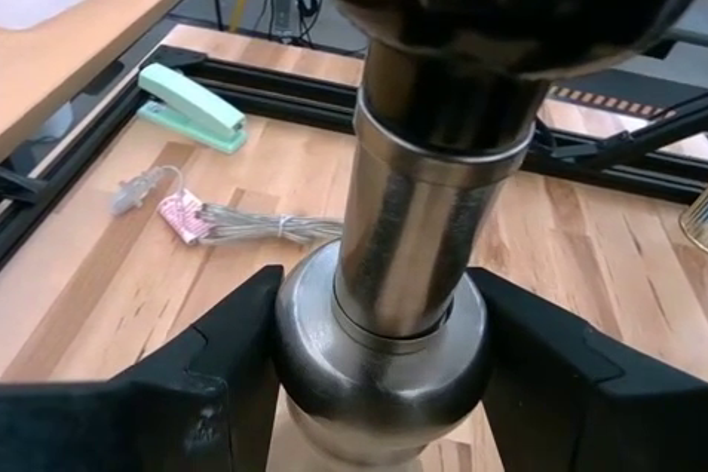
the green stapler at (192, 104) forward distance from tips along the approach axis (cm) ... 33.4
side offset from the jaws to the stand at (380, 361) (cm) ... left by 0.3
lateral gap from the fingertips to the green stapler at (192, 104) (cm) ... left by 13.9
